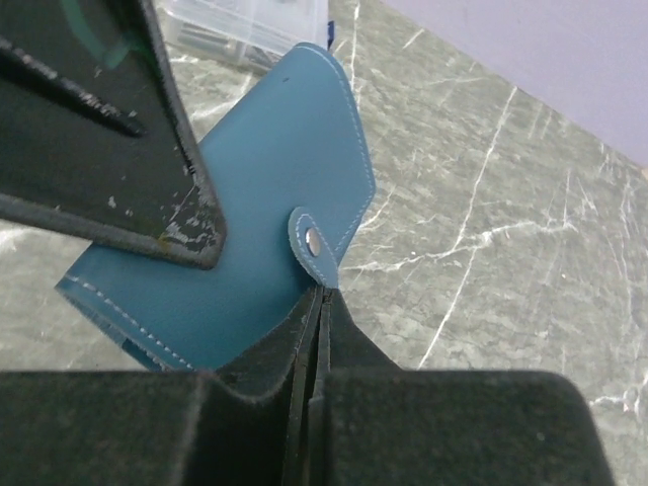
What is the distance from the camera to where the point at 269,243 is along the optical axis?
0.130m

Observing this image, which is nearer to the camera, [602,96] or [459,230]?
[459,230]

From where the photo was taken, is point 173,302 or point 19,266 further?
point 19,266

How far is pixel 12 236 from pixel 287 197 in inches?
8.31

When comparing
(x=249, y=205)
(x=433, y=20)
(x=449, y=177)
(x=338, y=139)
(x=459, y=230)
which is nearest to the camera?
(x=249, y=205)

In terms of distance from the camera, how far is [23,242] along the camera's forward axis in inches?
10.26

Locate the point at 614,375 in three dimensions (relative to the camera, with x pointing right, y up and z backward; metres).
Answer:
(0.285, -0.130, -0.418)

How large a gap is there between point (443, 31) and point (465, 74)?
0.062 m

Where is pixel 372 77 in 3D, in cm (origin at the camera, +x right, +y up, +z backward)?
(5.1, 17.5, -46.0)

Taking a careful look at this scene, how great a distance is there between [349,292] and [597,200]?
0.399 m

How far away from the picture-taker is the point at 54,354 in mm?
243

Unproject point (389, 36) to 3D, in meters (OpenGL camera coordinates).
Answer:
(0.076, 0.240, -0.505)

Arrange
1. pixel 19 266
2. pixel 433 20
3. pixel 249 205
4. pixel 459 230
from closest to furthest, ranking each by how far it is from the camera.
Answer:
pixel 249 205 < pixel 19 266 < pixel 459 230 < pixel 433 20

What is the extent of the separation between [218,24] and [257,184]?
0.285 m

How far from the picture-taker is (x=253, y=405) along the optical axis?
4.2 cm

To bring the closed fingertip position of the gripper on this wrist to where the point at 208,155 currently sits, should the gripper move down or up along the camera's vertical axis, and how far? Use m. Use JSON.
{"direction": "up", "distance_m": 0.041}

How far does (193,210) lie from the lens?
0.103 m

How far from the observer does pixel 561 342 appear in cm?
40.7

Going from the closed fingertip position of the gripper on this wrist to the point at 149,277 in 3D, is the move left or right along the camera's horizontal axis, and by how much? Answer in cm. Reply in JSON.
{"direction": "left", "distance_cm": 4.0}

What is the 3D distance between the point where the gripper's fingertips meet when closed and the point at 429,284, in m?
0.241

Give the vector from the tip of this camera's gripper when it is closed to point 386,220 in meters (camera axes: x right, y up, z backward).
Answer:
(0.055, 0.038, -0.233)

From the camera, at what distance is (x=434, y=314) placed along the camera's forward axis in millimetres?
360

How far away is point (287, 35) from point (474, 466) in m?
0.401

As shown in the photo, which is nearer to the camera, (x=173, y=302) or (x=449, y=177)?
(x=173, y=302)

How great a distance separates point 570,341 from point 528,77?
35.4cm

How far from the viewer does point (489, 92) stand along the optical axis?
54.5 centimetres

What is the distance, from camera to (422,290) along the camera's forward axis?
36.6cm
